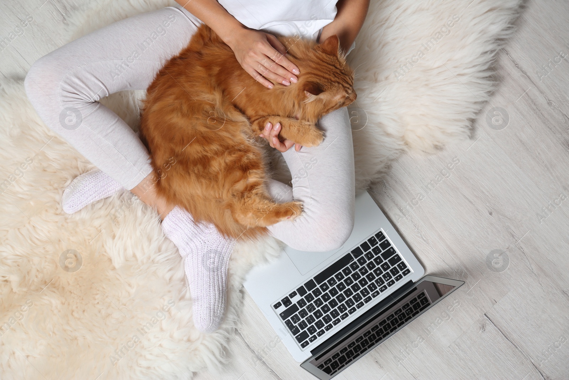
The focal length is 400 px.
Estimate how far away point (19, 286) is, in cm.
78.1
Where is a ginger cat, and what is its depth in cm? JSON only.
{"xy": [231, 124], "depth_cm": 66.3}
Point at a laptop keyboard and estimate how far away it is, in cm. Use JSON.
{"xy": [341, 290], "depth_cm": 78.3}
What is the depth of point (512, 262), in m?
0.837
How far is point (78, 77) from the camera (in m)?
0.660
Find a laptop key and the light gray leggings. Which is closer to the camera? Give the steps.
Laptop key: pixel (333, 269), depth ≈ 78.8 cm
Light gray leggings: pixel (129, 157), depth ≈ 68.0 cm
Comparison: 68.0 < 78.8
Answer: light gray leggings
